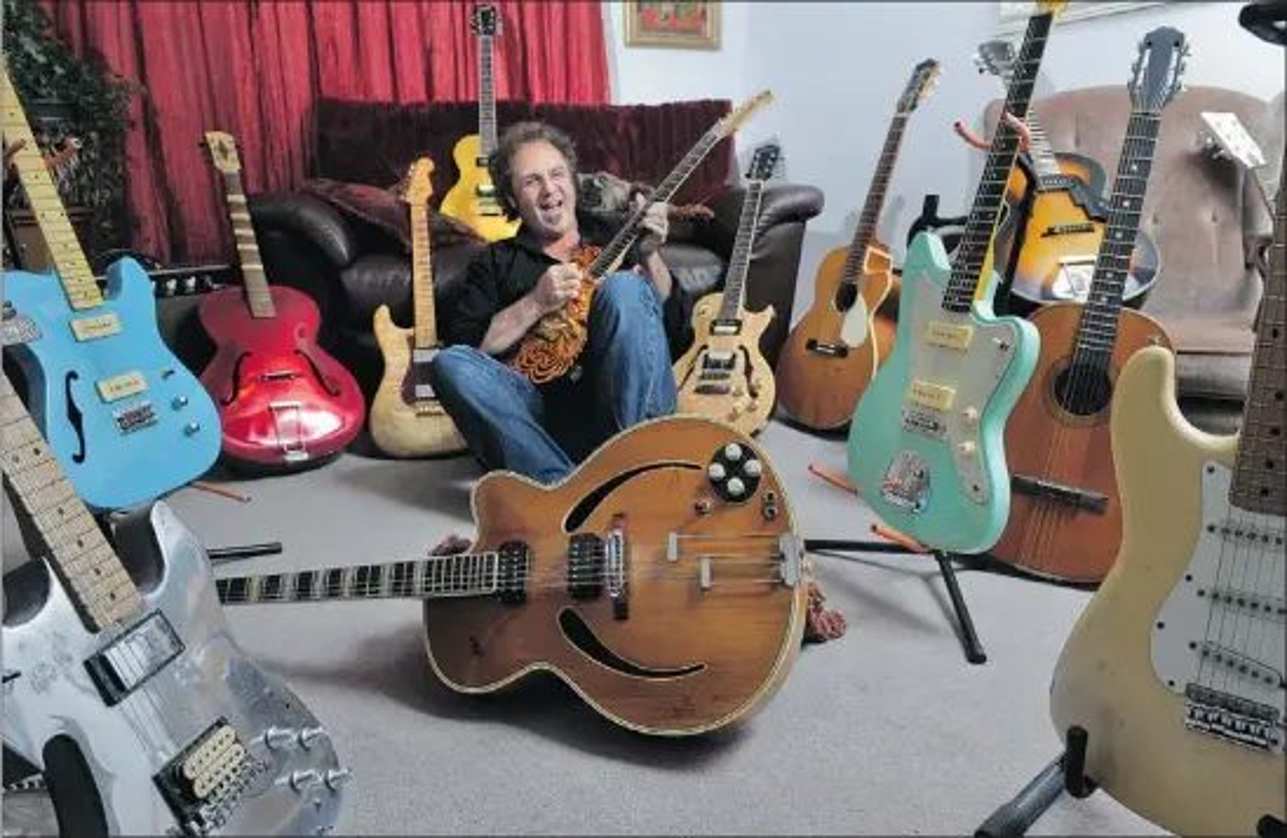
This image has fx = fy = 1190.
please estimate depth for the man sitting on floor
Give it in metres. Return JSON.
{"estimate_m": 3.16}

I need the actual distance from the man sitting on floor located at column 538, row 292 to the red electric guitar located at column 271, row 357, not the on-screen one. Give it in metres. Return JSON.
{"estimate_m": 0.72}

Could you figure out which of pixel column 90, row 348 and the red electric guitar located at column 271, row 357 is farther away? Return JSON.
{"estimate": "red electric guitar located at column 271, row 357"}

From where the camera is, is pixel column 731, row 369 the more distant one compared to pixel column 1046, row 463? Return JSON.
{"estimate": true}

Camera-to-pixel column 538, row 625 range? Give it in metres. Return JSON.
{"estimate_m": 2.54}

